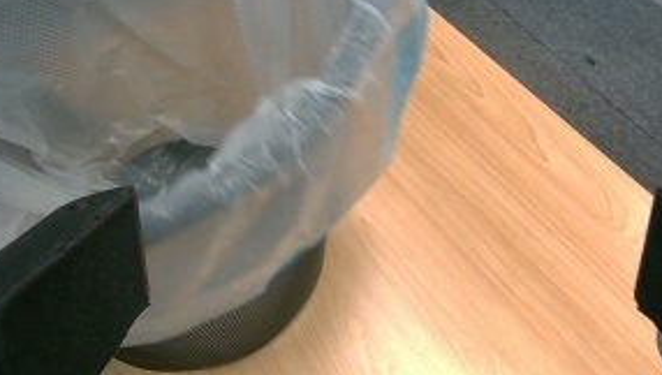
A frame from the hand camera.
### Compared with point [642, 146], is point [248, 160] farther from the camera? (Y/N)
N

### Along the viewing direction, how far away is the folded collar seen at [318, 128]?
13.2 centimetres

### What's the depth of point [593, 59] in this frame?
130.2 centimetres

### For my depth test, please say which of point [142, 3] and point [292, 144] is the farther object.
Point [142, 3]

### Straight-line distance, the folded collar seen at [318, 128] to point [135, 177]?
30.7 centimetres

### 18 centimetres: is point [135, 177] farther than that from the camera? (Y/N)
Y

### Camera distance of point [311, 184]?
14.5 centimetres

